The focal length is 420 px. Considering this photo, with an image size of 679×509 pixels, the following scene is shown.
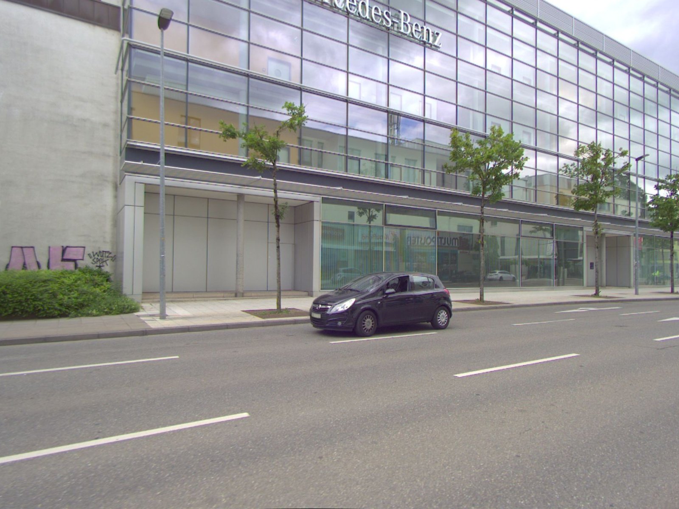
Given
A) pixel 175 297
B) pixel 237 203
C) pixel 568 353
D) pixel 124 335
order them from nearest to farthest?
1. pixel 568 353
2. pixel 124 335
3. pixel 175 297
4. pixel 237 203

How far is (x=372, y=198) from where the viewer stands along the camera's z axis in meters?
20.1

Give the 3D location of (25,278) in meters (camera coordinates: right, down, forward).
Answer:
(-8.77, 0.64, 11.16)

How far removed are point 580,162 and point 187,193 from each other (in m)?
20.2

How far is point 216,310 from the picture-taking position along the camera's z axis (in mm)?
13007

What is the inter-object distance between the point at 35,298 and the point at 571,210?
31087mm

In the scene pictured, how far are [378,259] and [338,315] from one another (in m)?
11.3

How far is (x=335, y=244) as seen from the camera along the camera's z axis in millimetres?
48712

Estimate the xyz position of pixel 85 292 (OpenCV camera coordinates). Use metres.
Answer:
(-7.48, 1.06, 11.89)

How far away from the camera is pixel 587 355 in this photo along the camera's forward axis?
7.21 metres

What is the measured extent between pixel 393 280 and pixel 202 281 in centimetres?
997

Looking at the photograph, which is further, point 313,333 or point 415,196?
point 415,196

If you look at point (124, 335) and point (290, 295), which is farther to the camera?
point (290, 295)

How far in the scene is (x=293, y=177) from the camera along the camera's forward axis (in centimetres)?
1795

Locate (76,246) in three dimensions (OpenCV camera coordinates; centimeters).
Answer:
(-1043, -31, 1599)

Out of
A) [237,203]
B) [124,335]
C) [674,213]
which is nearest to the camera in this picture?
[124,335]

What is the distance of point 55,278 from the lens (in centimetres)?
1154

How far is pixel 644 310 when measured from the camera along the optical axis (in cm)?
1550

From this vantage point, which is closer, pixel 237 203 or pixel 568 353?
pixel 568 353

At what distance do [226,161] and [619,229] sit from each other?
3158 centimetres

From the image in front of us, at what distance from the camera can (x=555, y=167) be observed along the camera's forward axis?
2437 cm

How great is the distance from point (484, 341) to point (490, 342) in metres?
0.14

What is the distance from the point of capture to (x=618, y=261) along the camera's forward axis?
1370 inches
